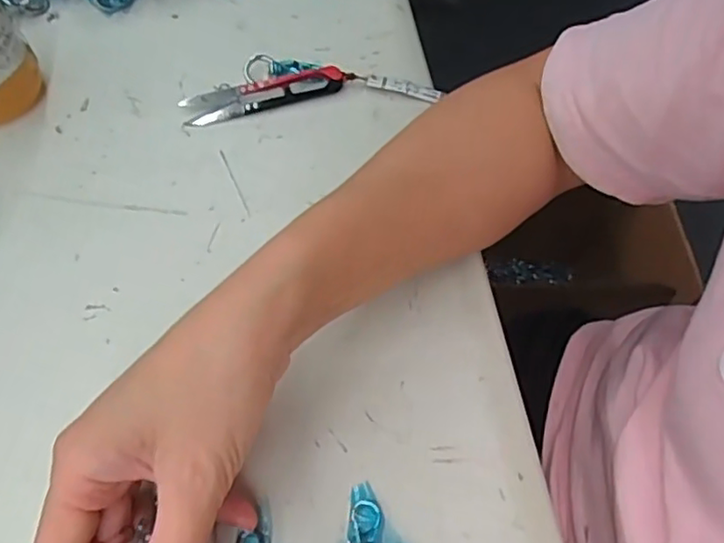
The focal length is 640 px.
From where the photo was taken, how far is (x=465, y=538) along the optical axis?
0.287 meters

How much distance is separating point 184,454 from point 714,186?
266 millimetres

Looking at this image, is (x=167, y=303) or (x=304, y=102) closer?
(x=167, y=303)

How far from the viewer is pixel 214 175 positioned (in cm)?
39.1

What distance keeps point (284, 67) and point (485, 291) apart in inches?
8.20

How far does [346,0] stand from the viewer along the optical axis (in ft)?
1.560

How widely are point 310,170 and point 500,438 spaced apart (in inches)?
7.61

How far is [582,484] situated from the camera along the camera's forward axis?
40.4 cm

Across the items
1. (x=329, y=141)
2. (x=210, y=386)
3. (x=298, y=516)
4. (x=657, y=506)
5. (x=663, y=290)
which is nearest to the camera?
(x=210, y=386)

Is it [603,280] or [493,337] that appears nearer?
[493,337]

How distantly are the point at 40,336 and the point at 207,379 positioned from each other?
0.487ft

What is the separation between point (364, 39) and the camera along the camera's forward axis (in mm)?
455

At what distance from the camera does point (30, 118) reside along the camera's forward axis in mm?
410

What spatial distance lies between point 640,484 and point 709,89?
206 mm

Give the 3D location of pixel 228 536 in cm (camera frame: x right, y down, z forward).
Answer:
(-5.9, 11.7, 28.5)

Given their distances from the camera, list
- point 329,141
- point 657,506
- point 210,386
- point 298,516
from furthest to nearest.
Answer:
point 329,141
point 657,506
point 298,516
point 210,386

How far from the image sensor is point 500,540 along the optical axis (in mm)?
286

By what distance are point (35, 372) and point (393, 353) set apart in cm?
18.0

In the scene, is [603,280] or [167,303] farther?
[603,280]

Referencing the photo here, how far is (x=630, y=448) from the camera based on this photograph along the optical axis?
36.2 centimetres

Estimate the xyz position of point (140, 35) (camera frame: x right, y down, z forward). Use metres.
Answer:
(-0.158, -0.169, 0.453)

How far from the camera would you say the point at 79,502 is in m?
0.235

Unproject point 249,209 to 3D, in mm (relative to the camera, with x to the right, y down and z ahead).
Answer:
(-67, -37, 377)
